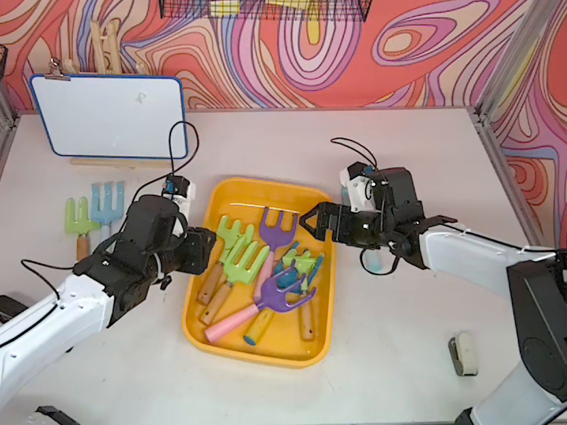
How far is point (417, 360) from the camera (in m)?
0.86
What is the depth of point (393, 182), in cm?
75.1
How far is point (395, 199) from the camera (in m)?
0.75
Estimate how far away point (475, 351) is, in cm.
83.3
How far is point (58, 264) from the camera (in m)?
0.63
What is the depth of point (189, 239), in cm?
75.6
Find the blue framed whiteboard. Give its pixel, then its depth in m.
(145, 108), 0.988 m
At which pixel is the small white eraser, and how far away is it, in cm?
(463, 350), 82.7 cm
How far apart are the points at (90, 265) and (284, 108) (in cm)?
76.5
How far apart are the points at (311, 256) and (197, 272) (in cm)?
27.6
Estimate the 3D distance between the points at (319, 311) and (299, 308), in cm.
3.7
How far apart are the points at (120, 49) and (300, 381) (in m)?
0.78
